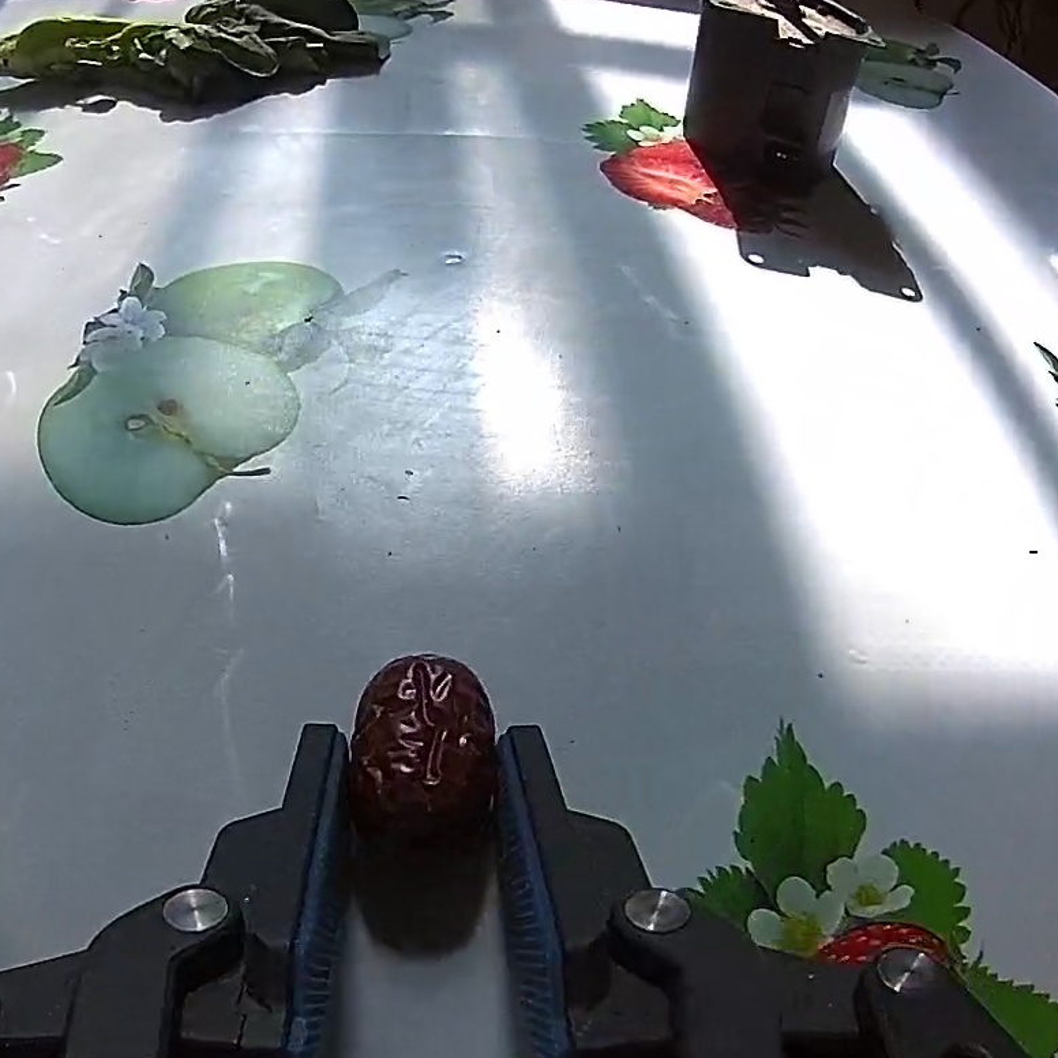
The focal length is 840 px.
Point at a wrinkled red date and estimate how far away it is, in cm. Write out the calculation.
Location: (420, 749)
Endpoints: (352, 747), (494, 747)
Size in the image = 494 − 352 = 142 px
Real size ≈ 2.0 cm
Depth = focal length × real size ÷ size in the image = 840 × 2.0 ÷ 142 = 11.8 cm
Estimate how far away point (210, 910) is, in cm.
7.7
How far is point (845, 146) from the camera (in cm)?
26.4
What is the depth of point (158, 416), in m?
0.177
